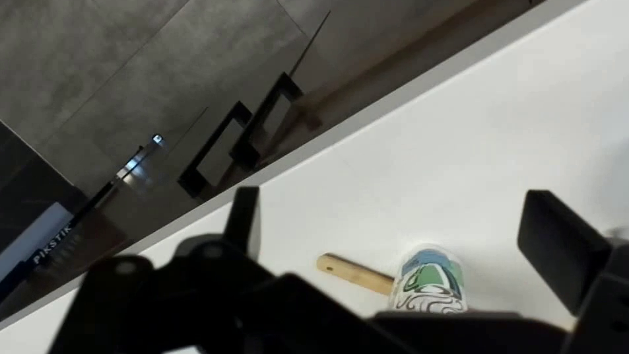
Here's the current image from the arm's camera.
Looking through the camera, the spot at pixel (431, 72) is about 38.0 centimeters away.
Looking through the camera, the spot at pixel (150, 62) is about 143.1 centimeters away.
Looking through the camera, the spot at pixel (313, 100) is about 65.4 centimeters away.
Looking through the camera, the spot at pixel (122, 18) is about 136.1 centimeters away.
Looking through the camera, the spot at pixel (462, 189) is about 41.5 centimeters away.
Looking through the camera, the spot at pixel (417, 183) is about 42.3 centimeters away.
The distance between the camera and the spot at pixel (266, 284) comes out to 9.6 centimeters.
